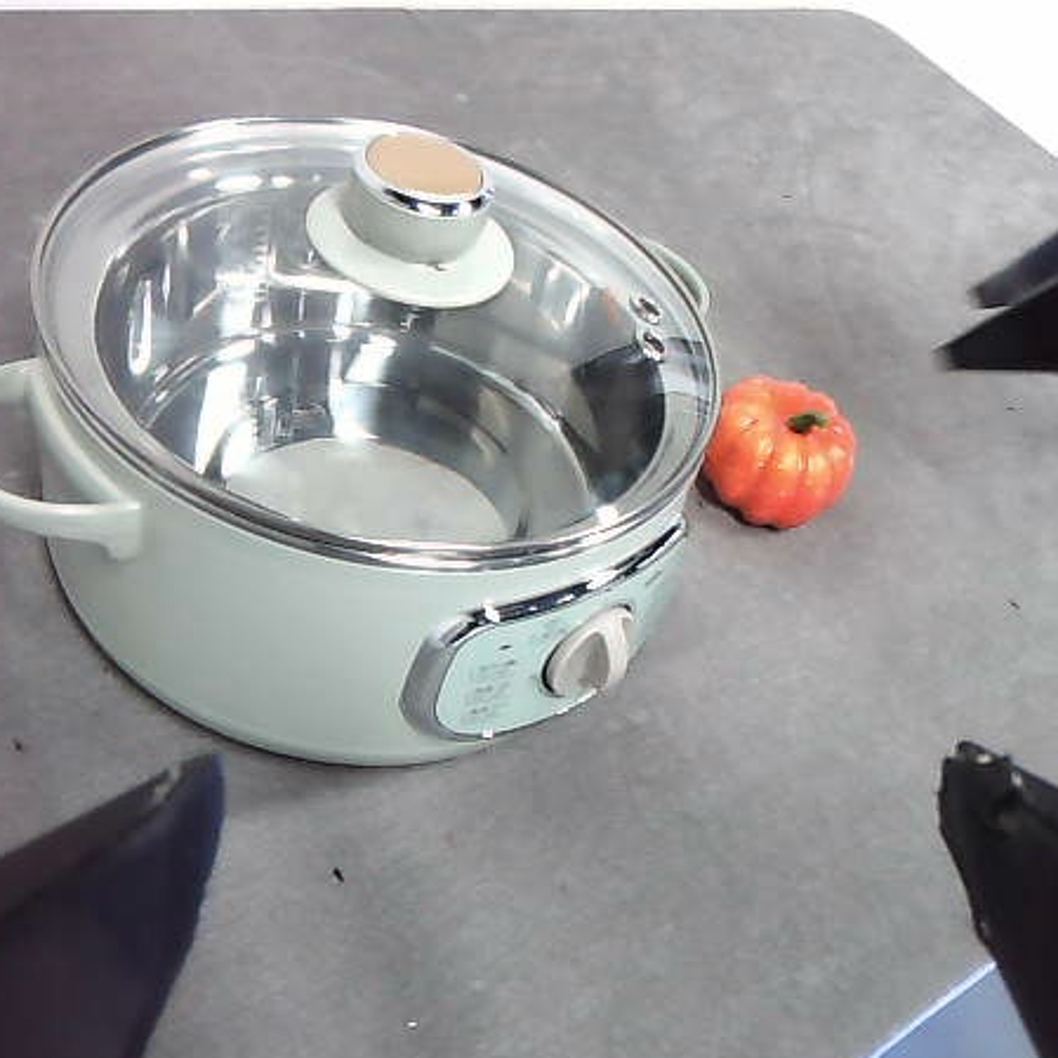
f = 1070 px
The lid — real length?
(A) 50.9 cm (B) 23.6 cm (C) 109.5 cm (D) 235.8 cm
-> (B)
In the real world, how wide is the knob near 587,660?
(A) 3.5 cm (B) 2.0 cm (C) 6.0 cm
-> (A)
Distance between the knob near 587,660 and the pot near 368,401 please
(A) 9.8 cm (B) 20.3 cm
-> (B)
